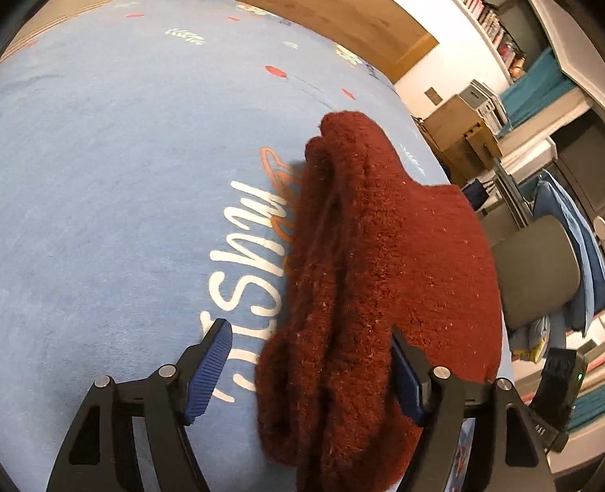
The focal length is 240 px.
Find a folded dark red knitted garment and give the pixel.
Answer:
[370,276]

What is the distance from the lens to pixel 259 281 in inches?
5.90

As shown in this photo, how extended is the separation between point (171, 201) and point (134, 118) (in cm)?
10.5

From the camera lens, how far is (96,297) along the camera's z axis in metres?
0.09

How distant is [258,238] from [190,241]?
0.05 m

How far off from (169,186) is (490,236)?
6.600ft

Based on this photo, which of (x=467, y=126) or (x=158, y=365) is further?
(x=467, y=126)

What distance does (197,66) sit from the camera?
243mm

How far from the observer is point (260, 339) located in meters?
0.13

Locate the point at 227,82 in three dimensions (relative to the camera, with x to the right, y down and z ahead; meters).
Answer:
(-0.098, -0.217, 0.253)

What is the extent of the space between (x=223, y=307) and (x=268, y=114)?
0.765 ft

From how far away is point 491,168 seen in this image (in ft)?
4.59

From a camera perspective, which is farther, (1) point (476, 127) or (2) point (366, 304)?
(1) point (476, 127)

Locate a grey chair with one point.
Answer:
(536, 276)

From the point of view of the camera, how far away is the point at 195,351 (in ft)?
0.27

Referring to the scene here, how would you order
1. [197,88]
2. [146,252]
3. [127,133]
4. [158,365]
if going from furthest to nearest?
[197,88]
[127,133]
[146,252]
[158,365]

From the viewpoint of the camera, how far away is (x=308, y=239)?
0.529 ft

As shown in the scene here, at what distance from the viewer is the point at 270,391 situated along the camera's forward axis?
0.368 ft

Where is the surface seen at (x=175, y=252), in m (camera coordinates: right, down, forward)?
(-0.074, 0.003, 0.126)

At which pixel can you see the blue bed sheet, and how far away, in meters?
(102, 169), 0.119 meters
